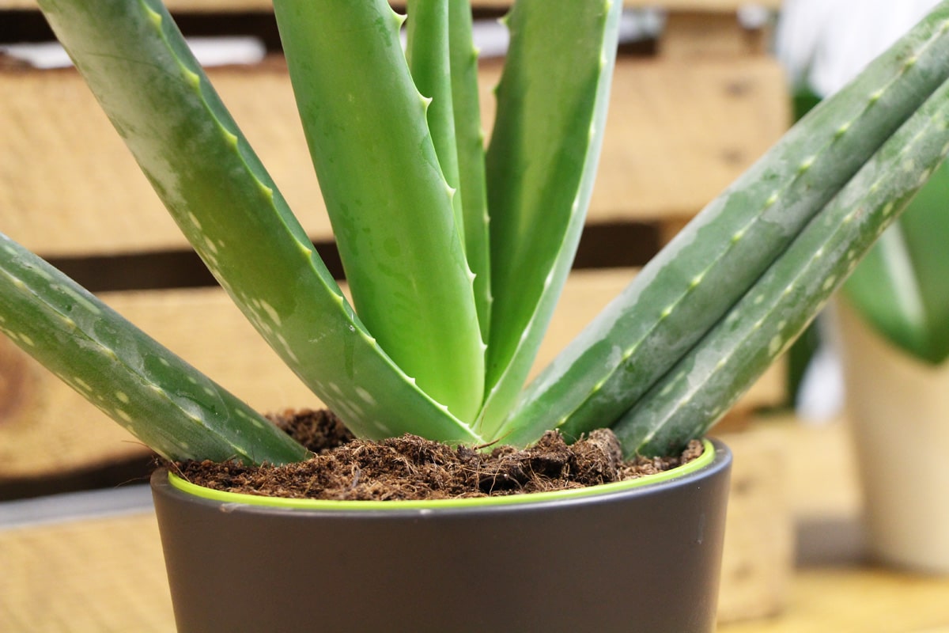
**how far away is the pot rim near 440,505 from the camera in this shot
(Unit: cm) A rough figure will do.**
Roughly 32 cm from the viewpoint.

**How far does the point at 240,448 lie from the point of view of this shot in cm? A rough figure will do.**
I'd say 37 cm.

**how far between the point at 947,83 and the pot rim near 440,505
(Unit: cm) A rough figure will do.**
Best guess: 19 cm.

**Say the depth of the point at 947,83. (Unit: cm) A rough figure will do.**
The camera is 38 cm from the point at 947,83.

